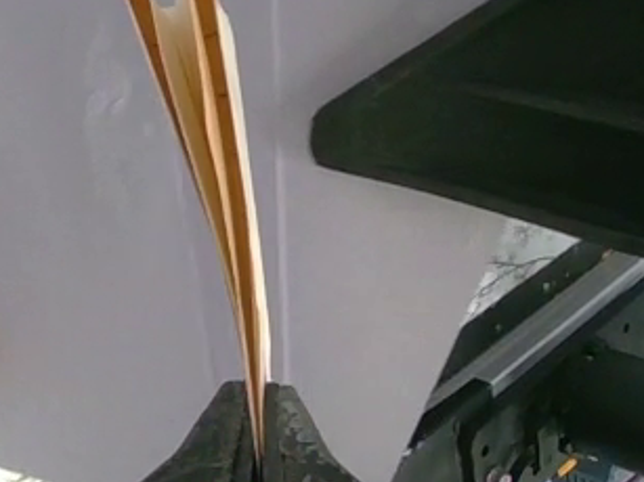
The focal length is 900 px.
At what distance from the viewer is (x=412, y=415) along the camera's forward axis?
0.711ft

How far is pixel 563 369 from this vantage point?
1.663ft

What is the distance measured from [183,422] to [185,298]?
0.117 feet

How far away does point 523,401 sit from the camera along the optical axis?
487 mm

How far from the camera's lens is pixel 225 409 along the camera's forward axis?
0.411 ft

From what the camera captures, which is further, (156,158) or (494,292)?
(494,292)

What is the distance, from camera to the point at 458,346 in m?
0.463

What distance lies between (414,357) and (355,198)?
1.58 inches

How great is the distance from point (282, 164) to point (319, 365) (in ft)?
0.163

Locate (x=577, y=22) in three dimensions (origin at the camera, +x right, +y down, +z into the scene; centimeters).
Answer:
(5.0, -4.3, 18.1)

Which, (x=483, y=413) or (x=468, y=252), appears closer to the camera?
(x=468, y=252)

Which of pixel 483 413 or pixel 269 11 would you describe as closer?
pixel 269 11

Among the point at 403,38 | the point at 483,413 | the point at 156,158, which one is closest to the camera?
the point at 403,38

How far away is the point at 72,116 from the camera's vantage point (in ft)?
0.773

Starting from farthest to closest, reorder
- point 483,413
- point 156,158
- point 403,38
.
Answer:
point 483,413 > point 156,158 > point 403,38

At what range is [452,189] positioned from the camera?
194mm

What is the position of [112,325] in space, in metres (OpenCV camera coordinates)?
(-0.058, 0.024, 0.246)

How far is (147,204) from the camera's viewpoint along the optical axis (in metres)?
0.230

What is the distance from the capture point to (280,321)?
219 millimetres

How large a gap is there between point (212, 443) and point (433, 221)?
10.8 cm

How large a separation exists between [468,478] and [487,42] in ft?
1.078

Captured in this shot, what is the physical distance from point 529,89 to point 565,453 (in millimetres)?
380

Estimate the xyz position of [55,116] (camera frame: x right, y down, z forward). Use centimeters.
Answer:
(-7.1, -3.3, 23.8)
